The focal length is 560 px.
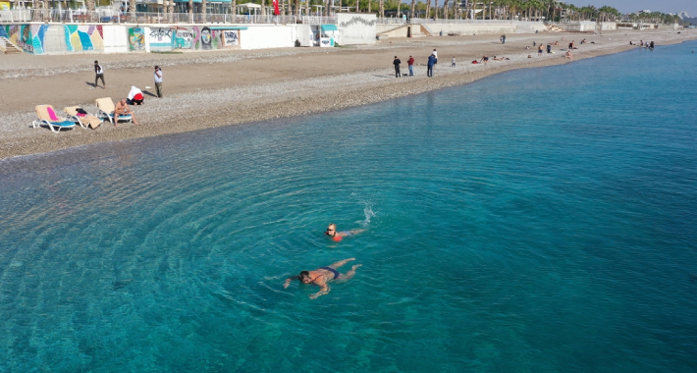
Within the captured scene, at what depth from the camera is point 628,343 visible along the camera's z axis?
9.47 metres

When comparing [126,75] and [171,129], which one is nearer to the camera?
[171,129]

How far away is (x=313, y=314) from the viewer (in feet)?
34.3

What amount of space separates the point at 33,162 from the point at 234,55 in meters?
27.4

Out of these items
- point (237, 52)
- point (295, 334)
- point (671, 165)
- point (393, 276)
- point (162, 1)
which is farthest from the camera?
point (162, 1)

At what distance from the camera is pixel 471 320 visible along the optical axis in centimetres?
1020

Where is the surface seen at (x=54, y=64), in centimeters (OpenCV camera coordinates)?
(-1826, -759, 3453)

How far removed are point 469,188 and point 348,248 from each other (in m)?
5.73

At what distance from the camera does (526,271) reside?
1199cm

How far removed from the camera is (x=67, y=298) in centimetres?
1100

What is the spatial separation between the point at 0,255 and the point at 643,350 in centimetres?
1333

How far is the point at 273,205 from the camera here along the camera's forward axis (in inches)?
613

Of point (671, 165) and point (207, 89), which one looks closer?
point (671, 165)

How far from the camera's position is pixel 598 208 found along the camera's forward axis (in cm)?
1548

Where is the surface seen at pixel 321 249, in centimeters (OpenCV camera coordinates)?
(-63, 148, 1296)

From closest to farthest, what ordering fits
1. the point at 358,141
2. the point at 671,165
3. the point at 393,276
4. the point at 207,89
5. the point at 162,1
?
the point at 393,276, the point at 671,165, the point at 358,141, the point at 207,89, the point at 162,1

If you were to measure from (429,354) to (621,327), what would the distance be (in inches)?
142

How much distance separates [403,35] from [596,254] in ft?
230

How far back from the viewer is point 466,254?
41.8 ft

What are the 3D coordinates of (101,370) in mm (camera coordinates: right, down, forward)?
(-3994, 2977, 8992)

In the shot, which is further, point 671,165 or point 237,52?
point 237,52

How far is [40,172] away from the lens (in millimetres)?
18484

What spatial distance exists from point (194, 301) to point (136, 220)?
466 centimetres
